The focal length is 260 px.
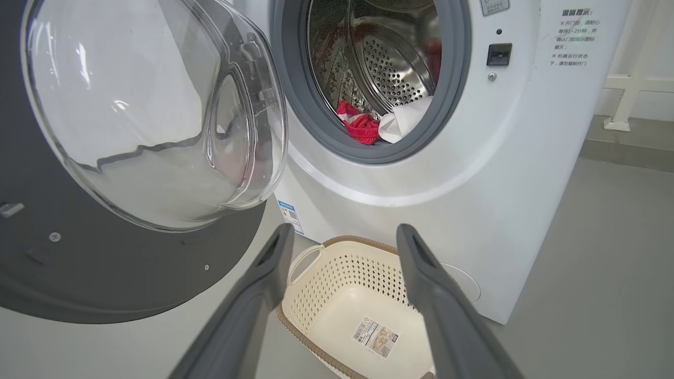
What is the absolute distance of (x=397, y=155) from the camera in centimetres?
42.7

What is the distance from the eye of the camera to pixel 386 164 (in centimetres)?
46.3

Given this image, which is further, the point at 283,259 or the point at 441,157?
the point at 441,157

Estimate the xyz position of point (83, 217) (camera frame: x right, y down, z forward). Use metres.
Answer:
(-0.210, 0.005, 0.207)

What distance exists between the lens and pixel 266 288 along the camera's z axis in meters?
0.08

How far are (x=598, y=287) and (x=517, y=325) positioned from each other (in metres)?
0.21

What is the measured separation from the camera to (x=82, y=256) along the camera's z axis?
20.9 centimetres

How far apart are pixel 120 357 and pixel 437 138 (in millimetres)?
839

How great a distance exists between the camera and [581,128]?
25.1 cm

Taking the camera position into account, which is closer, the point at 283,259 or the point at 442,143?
the point at 283,259

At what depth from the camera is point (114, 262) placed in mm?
235

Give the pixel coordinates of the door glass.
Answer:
(147, 115)

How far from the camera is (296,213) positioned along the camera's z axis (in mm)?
733

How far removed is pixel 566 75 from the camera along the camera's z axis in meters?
0.23

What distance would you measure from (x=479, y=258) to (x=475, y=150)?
0.613ft

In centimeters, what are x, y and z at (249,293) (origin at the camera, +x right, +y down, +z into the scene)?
(-2.6, 2.4, 7.6)

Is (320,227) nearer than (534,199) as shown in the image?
No

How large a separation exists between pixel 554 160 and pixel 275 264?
0.34 metres
